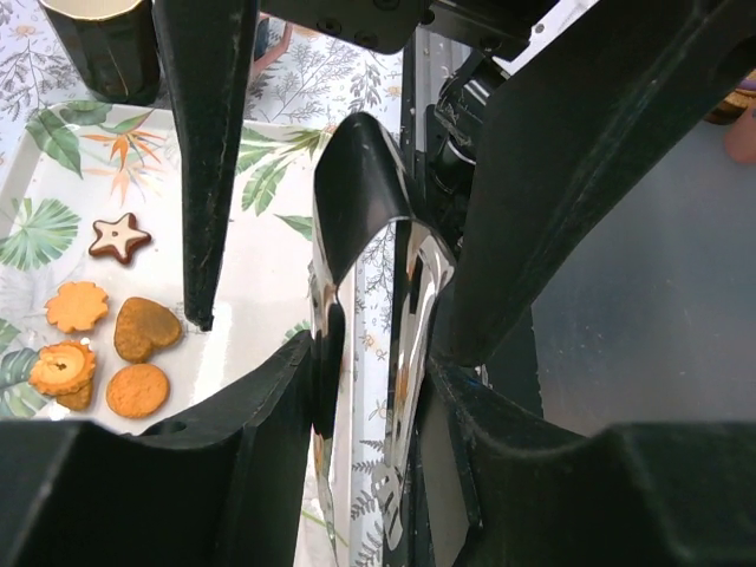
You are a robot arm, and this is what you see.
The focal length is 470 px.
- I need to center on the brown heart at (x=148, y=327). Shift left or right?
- Left.
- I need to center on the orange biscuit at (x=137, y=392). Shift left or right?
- Left.
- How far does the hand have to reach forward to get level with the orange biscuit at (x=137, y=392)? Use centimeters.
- 7.8 cm.
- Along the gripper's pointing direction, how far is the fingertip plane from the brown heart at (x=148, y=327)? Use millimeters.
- 124 mm.
